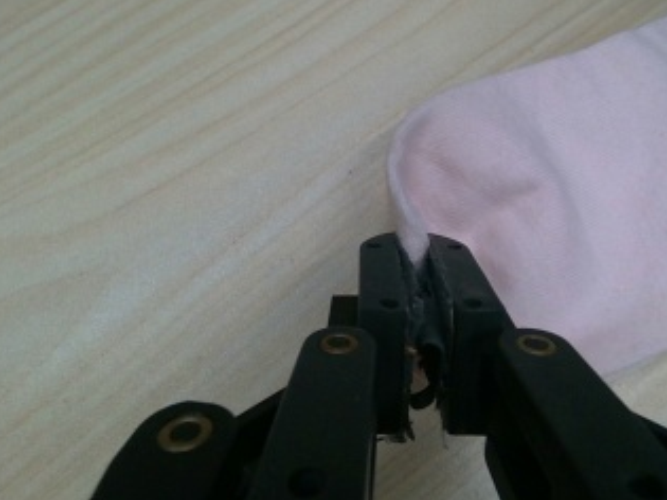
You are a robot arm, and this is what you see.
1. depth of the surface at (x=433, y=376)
8.3 cm
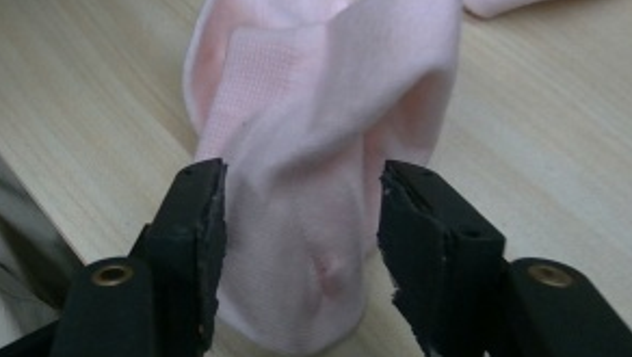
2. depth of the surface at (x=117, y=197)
13.5 cm
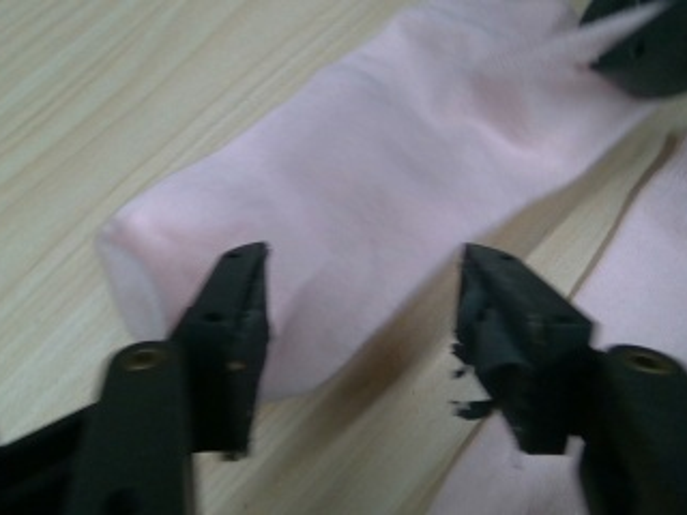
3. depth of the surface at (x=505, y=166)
12.6 cm
